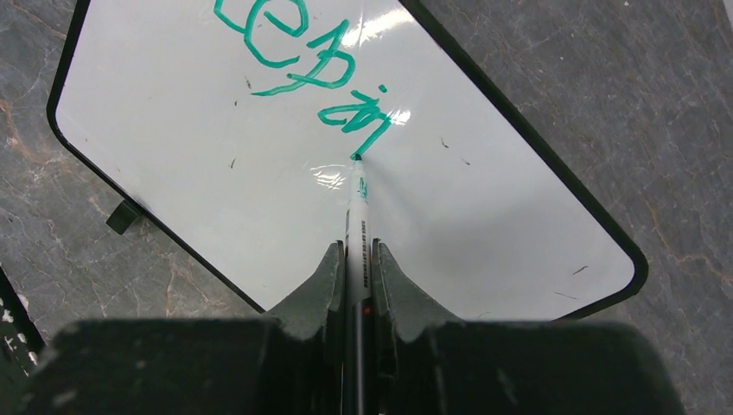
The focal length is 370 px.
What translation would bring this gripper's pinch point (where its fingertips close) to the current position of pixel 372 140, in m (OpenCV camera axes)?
(0.005, -0.050, 0.032)

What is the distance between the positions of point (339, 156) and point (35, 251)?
23.2cm

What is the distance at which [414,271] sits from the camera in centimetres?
21.3

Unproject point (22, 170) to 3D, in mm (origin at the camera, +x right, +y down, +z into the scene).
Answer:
(-234, -26, 254)

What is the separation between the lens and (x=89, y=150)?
23.6 cm

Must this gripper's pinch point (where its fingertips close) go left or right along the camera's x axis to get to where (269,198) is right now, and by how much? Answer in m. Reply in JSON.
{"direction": "left", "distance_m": 0.054}

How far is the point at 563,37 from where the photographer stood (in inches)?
13.89

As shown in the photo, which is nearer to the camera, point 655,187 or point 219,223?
point 219,223

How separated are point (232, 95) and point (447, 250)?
0.451 feet

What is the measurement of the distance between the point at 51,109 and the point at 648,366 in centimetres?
30.0

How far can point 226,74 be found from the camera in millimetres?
185

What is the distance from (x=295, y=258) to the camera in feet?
0.76

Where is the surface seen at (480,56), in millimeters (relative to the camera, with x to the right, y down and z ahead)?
(103, -136, 333)

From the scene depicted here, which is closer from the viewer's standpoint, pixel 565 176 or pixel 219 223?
pixel 565 176

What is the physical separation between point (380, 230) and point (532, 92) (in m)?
0.24

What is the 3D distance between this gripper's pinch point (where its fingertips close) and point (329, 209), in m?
0.06

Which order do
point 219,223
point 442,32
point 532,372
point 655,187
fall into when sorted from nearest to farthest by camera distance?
point 532,372, point 442,32, point 219,223, point 655,187

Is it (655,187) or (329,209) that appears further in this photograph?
(655,187)

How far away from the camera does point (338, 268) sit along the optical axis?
4.45 inches

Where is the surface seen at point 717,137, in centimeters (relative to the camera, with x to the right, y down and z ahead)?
(38.0, -7.7, 39.9)

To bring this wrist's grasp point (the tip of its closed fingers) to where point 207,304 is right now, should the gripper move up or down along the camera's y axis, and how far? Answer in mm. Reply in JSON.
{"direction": "down", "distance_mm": 56}

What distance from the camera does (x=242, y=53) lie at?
0.582ft

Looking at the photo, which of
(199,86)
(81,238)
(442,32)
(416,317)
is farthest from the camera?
(81,238)

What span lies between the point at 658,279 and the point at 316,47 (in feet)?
1.37

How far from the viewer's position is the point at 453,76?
15.8cm

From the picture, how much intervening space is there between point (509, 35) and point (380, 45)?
23.6cm

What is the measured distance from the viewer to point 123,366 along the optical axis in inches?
1.28
